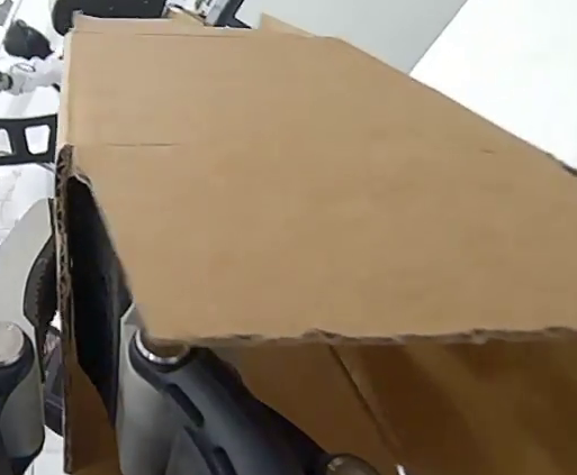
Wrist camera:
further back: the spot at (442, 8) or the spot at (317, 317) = the spot at (442, 8)
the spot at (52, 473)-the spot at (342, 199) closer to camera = the spot at (342, 199)
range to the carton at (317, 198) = 102mm
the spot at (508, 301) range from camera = 89mm
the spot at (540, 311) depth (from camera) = 89mm
